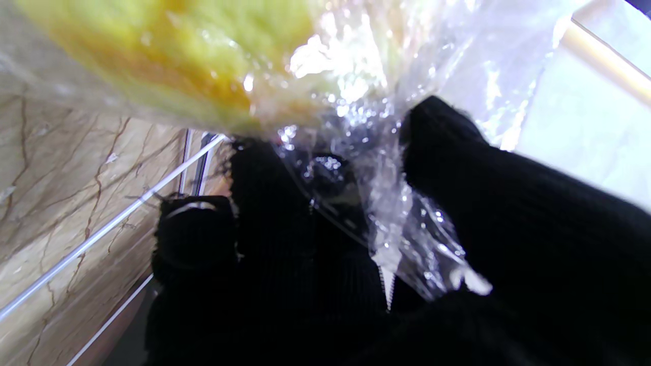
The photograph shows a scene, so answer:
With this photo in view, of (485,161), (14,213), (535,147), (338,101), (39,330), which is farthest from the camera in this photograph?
(535,147)

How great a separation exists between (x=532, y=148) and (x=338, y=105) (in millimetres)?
684

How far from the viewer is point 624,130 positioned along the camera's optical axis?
0.68 meters

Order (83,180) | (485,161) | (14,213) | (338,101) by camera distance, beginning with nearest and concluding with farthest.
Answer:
(485,161) < (338,101) < (14,213) < (83,180)

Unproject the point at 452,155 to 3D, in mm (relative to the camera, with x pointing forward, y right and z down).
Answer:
(76, 35, -7)

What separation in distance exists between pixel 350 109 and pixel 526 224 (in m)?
0.06

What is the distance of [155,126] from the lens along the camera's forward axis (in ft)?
0.66

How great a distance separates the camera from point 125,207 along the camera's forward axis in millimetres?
237

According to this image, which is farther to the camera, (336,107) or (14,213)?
(14,213)

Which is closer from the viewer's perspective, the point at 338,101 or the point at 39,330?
the point at 338,101

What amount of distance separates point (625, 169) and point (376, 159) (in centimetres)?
86.0

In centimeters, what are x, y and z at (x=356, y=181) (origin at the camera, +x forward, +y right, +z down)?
(9.8, 1.1, 0.0)

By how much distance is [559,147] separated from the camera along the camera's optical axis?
620 mm

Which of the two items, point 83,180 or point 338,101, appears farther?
point 83,180

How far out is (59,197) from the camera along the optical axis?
16.0cm

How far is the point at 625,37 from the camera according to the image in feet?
2.62

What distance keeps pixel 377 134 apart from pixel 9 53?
0.430ft

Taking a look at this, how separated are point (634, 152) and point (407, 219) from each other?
90.7 cm

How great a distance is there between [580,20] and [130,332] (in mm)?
1336

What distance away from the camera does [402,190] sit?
0.10 m

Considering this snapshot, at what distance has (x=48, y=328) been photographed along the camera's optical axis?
25.0 cm

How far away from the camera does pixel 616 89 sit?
0.73m

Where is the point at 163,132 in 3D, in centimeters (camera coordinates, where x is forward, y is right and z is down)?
(21.6, -12.6, -3.9)
